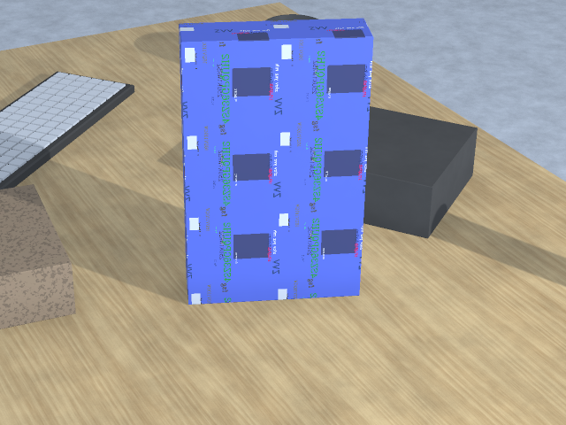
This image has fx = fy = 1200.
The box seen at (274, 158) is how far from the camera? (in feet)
3.9 ft, roughly.
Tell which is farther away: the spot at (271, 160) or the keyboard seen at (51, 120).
The keyboard seen at (51, 120) lies farther out.
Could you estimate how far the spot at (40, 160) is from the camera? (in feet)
Estimated at 5.1 ft.
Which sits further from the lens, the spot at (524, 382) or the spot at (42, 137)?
The spot at (42, 137) is further away.
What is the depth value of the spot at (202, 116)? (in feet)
I'd estimate 3.8 ft.
